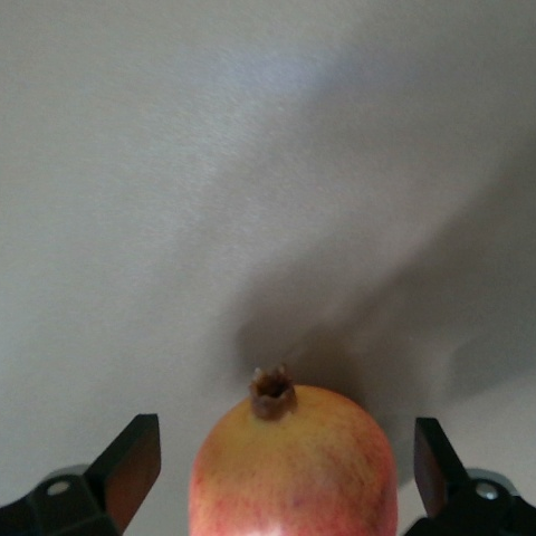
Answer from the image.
[INFO] the fruit at pixel (297, 462) L-R distance from jaws: 0.4 cm to the right
